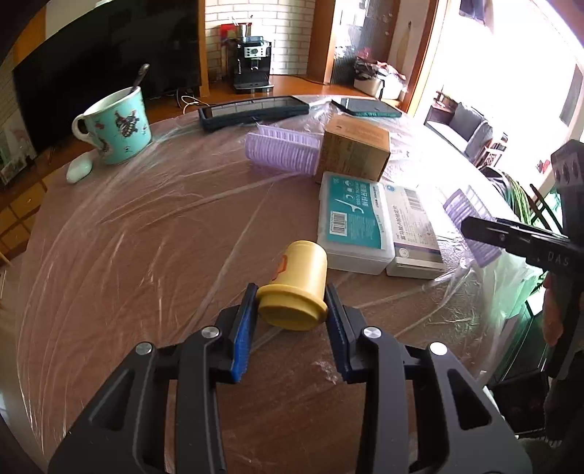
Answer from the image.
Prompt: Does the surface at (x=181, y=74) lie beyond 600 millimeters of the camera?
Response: yes

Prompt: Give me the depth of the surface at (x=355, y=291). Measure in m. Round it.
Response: 0.15 meters

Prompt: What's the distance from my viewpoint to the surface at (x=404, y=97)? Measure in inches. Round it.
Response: 51 inches

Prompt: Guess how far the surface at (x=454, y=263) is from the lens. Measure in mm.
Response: 166 millimeters

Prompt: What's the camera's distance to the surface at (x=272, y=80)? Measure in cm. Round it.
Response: 127 centimeters

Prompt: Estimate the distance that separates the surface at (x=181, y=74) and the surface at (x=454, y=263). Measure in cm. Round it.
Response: 140 centimeters

